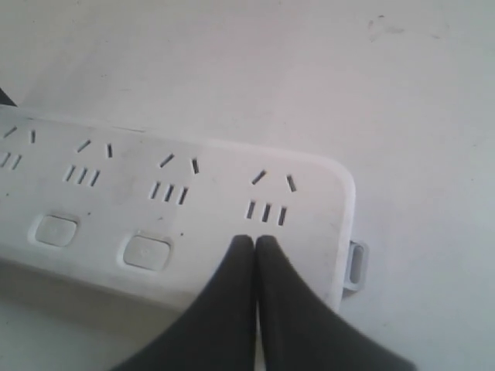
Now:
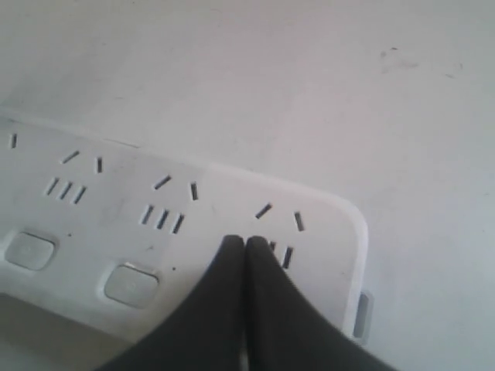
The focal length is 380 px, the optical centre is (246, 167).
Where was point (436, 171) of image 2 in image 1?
[411, 164]
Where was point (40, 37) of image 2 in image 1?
[52, 55]
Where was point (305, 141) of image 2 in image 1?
[293, 142]
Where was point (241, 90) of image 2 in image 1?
[235, 97]
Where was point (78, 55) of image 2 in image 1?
[87, 70]
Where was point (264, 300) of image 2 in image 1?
on the gripper
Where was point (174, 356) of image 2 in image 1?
on the gripper
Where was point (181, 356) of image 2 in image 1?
on the gripper
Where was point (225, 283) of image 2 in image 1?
on the gripper
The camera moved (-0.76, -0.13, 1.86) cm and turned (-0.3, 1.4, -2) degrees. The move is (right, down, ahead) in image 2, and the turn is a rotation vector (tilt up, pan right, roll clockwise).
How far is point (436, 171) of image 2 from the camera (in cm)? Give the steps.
Same point in image 1: (411, 164)
Lens distortion: small
Corrected for the turn = (411, 164) rotated by (0.3, -1.4, 2) degrees = (400, 168)
Shift in x = 400 - 436 = -36 px
Pixels from centre = 400 - 246 = 154 px
Depth = (focal length · move right - pixels from centre · move ahead) / shift = (380 · (-0.76) - 154 · 1.86) / (-36) = (-288.8 - 286.44) / (-36) = -575.24 / (-36) = 16.0 cm
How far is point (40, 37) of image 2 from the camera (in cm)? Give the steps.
Same point in image 1: (52, 55)
Lens distortion: small
Corrected for the turn = (52, 55) rotated by (0.3, -1.4, 2) degrees = (44, 44)
Shift in y = 44 - 37 = 7 px, too small to triangulate
Estimated depth ≈ 22.6 cm
